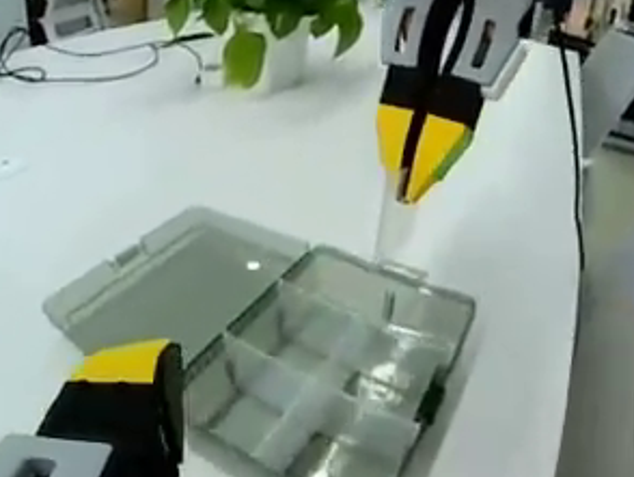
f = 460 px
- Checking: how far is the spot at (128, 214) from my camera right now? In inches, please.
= 15.7
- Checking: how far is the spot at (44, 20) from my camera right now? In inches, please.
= 81.8
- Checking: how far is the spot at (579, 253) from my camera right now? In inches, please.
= 15.0
